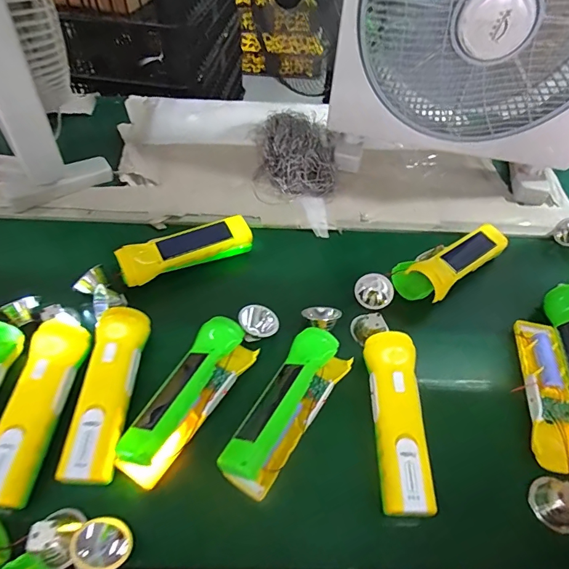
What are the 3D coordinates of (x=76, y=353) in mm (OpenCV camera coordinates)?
(-206, 68, 416)

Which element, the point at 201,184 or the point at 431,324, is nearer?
the point at 431,324

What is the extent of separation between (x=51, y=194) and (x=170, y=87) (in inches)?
20.03

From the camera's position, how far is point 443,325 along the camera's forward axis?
0.493m

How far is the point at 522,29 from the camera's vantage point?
1.615 feet

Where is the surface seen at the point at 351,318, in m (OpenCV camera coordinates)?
(0.079, 0.041, 0.498)

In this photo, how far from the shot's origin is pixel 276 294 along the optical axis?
1.729 feet

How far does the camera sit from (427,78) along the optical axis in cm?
57.6

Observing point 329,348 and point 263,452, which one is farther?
point 329,348

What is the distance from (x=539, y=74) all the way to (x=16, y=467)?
718mm

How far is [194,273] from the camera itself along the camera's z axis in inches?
21.79

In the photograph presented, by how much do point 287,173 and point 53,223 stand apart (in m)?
0.334

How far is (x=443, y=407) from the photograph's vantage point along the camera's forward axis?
1.462 ft

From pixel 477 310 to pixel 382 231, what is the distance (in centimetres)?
16.4

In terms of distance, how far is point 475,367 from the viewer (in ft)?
1.489

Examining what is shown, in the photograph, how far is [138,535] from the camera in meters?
0.362

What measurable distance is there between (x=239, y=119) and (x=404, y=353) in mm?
520

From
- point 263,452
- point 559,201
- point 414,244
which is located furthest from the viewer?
point 559,201

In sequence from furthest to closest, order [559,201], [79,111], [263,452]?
[79,111] → [559,201] → [263,452]

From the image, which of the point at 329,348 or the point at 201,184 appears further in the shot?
the point at 201,184

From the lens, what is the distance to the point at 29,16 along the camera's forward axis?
45.7cm

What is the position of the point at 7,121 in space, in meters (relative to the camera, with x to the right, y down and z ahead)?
(-0.379, -0.223, 0.572)

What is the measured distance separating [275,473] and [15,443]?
226 mm
